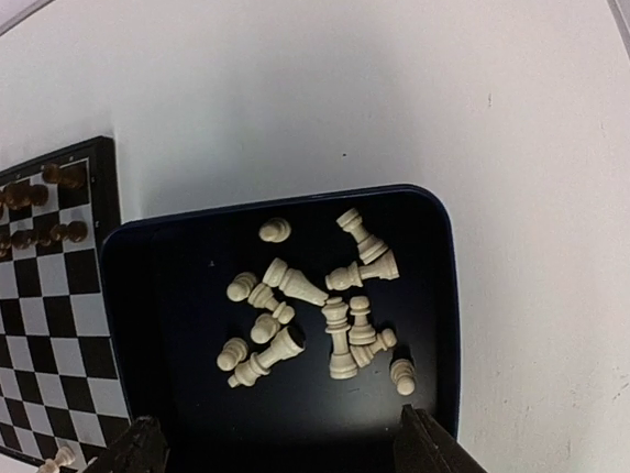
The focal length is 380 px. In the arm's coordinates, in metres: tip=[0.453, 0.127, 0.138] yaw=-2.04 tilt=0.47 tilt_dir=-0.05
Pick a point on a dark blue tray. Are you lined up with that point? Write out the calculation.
Dark blue tray: at (304, 438)
Spot straight below the gripper: (323, 324)
Offset right in the picture ≈ -0.012 m
Offset up in the picture ≈ -0.086 m
Picture right, in the arm's axes = (cos(yaw), sin(yaw)) = (cos(-2.04), sin(-2.04)) = (-0.452, -0.892)
Picture up, in the arm's axes = (-sin(yaw), cos(yaw)) = (0.892, -0.452)
Move = offset right * picture right + offset up * picture up = -0.012 * (-0.452, -0.892) + (-0.086) * (0.892, -0.452) = (-0.071, 0.050) m
Goal = tip + move = (0.453, 0.127) + (-0.071, 0.050) = (0.382, 0.177) m
Length of the move = sqrt((-0.071)^2 + 0.050^2) = 0.087 m
Lined up (within 0.02 m)? 0.087 >= 0.02, so no
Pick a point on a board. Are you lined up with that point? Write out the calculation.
Board: at (22, 314)
Spot straight below the gripper: (323, 324)
Offset right in the picture ≈ -0.245 m
Offset up in the picture ≈ -0.011 m (as if seen from straight overhead; perspective puts the point's pixel above the landing spot)
Picture right, in the arm's axes = (cos(yaw), sin(yaw)) = (cos(-2.04), sin(-2.04)) = (-0.452, -0.892)
Picture up, in the arm's axes = (-sin(yaw), cos(yaw)) = (0.892, -0.452)
Move = offset right * picture right + offset up * picture up = -0.245 * (-0.452, -0.892) + (-0.011) * (0.892, -0.452) = (0.101, 0.224) m
Goal = tip + move = (0.453, 0.127) + (0.101, 0.224) = (0.554, 0.351) m
Length of the move = sqrt(0.101^2 + 0.224^2) = 0.246 m
Lined up (within 0.02 m)? 0.246 >= 0.02, so no
